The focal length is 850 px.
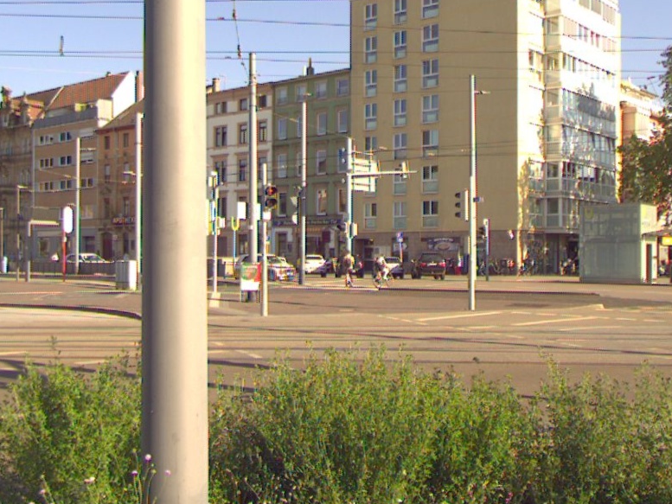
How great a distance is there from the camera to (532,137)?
218 feet

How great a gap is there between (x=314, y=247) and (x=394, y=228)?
15.0m

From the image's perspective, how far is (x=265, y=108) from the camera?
79303 millimetres

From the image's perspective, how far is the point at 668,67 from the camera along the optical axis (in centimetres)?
6598

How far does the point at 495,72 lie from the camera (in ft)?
211

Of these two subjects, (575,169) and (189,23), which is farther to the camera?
(575,169)

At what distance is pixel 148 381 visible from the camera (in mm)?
9667

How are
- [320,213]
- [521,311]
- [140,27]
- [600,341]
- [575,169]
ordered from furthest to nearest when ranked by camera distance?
[320,213], [575,169], [521,311], [600,341], [140,27]

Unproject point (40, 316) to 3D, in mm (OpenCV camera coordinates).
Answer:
(-6367, 1341, 18019)

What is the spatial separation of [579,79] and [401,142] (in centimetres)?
1505

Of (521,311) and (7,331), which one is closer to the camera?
(7,331)

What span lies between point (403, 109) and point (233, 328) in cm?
5558

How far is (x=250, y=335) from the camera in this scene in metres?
14.7

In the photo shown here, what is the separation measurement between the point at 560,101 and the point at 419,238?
14.9 meters

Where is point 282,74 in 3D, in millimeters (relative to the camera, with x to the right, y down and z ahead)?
(-4912, -15558, 77179)

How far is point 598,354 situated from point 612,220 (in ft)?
121

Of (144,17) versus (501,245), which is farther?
(501,245)

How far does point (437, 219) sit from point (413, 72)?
38.3 ft

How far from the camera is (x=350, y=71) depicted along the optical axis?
2868 inches

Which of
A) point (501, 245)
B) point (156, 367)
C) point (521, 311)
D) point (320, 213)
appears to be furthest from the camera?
point (320, 213)

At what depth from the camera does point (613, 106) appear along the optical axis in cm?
7923

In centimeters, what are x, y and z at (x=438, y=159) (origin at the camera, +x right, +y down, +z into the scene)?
(800, -706, 6756)

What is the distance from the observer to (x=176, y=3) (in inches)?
137
